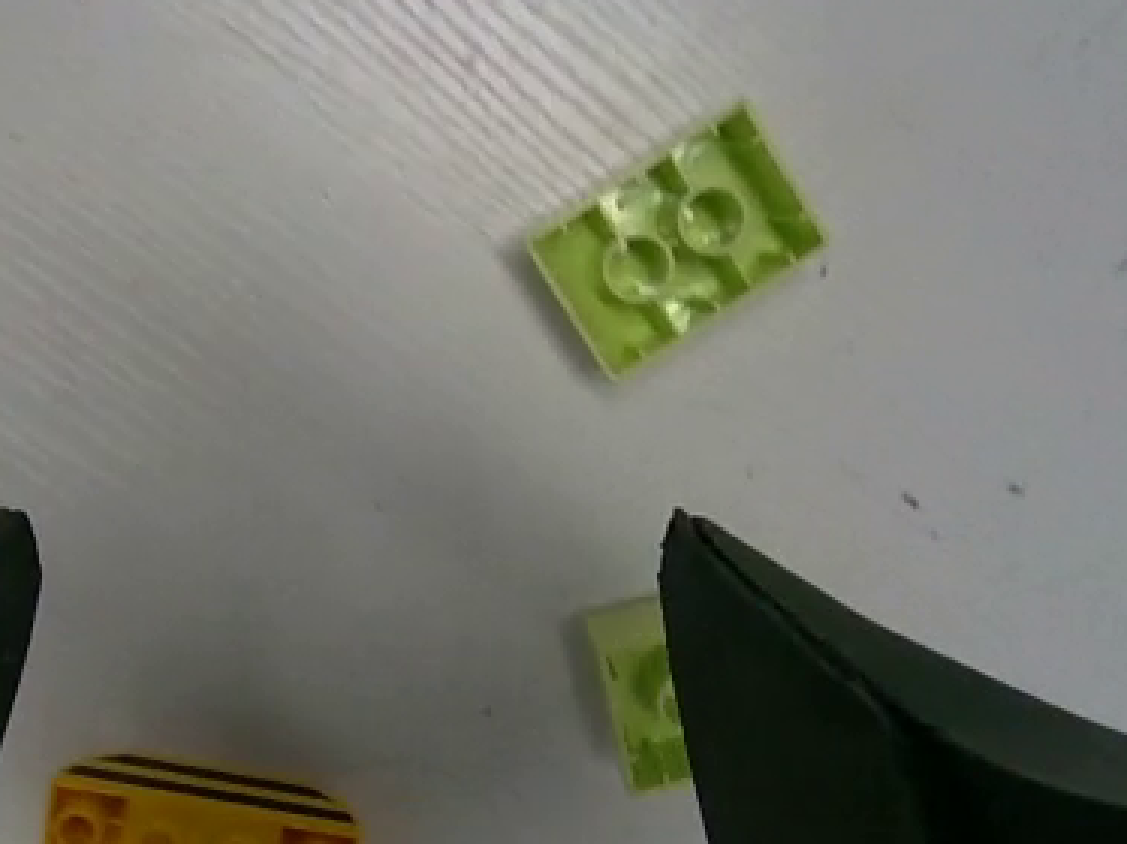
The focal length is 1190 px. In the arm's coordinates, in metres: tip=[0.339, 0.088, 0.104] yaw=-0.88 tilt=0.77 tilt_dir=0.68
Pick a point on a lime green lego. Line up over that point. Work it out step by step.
Lime green lego: pixel (706, 224)
Where the gripper would land: (361, 436)
Error right in the picture ≈ 0.063 m
Error up in the picture ≈ 0.042 m
Picture right, in the arm's axes = (cos(yaw), sin(yaw)) = (cos(-0.88), sin(-0.88)) = (0.637, -0.771)
Picture up, in the arm's axes = (-sin(yaw), cos(yaw)) = (0.771, 0.637)
Move = error right × picture right + error up × picture up = 0.063 × (0.637, -0.771) + 0.042 × (0.771, 0.637) = (0.073, -0.022) m
Goal = tip + move = (0.339, 0.088) + (0.073, -0.022) = (0.412, 0.066) m
Distance to move = √(0.073² + (-0.022)²) = 0.076 m
Lined up before the move (within 0.02 m)? 0.076 ≥ 0.02, so no
